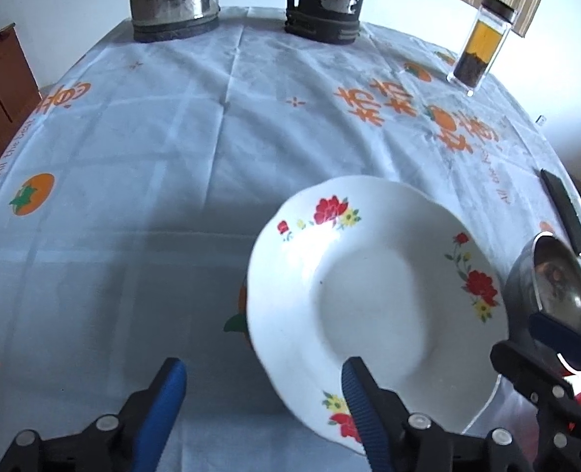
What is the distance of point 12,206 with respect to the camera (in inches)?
8.02

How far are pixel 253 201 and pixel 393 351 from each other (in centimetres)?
15.1

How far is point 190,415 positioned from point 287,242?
120 mm

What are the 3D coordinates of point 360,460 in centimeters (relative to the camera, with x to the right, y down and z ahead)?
(4.8, 13.7, 14.6)

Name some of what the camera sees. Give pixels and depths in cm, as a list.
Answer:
- tablecloth (123,196): 22.3 cm

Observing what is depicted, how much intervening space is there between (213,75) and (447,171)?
299 millimetres

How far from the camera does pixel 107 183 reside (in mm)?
229

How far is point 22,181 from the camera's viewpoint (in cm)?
22.1

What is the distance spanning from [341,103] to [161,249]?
0.851 feet

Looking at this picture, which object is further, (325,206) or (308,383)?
(325,206)

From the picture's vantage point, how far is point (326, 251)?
0.193 meters

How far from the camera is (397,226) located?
20.9 cm

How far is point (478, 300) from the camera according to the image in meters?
0.180

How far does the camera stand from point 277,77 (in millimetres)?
346

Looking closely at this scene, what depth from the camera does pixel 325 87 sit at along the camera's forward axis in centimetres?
34.7

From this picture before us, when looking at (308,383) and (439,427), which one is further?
(308,383)

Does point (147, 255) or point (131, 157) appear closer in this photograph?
point (147, 255)

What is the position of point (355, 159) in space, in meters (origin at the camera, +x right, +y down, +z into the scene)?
(0.063, -0.074, 0.279)
